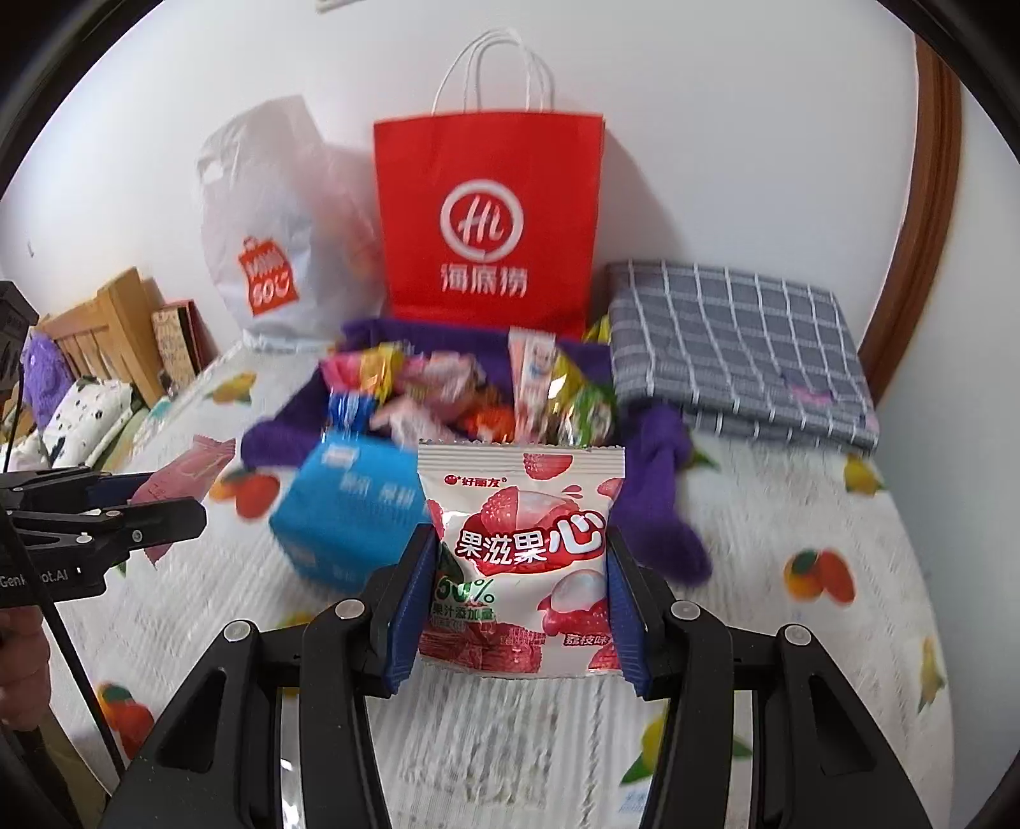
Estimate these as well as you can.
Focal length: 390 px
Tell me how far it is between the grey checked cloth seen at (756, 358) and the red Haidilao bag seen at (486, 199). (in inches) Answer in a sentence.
The estimated distance from the red Haidilao bag seen at (486, 199) to the grey checked cloth seen at (756, 358) is 12.7 inches.
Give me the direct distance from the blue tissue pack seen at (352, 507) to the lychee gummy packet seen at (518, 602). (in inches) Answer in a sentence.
A straight line from the blue tissue pack seen at (352, 507) to the lychee gummy packet seen at (518, 602) would be 5.7 inches long.
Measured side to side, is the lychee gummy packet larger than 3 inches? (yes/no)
no
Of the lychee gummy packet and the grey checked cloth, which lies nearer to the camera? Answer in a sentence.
Looking at the lychee gummy packet and the grey checked cloth, the camera sits closer to the lychee gummy packet.
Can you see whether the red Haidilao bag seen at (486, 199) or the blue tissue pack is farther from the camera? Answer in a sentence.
Between the blue tissue pack and the red Haidilao bag seen at (486, 199), the one that lies farther from the camera is the red Haidilao bag.
